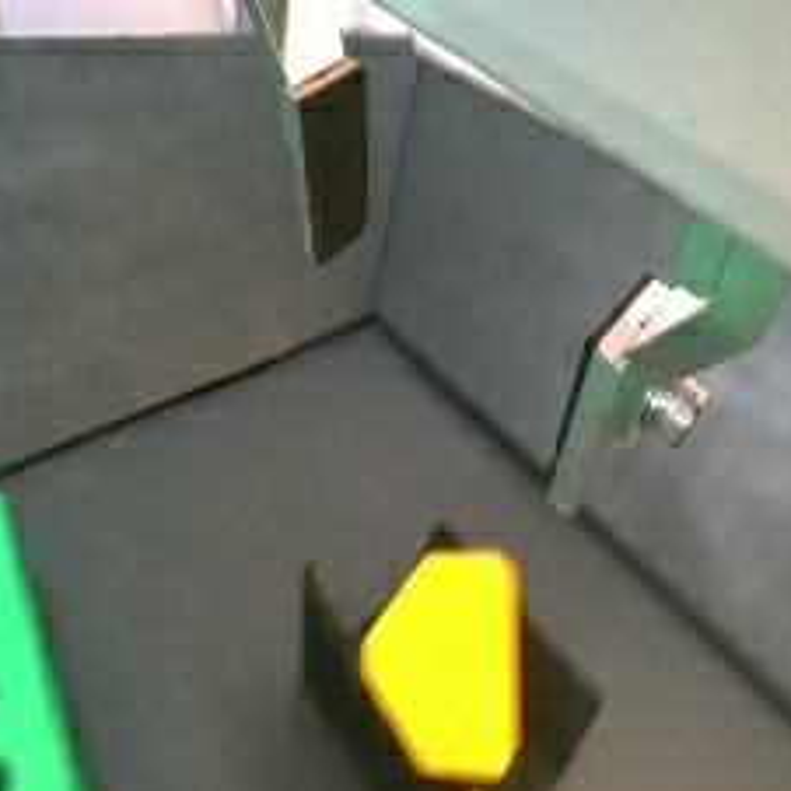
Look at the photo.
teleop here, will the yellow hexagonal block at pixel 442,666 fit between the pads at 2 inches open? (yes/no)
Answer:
no
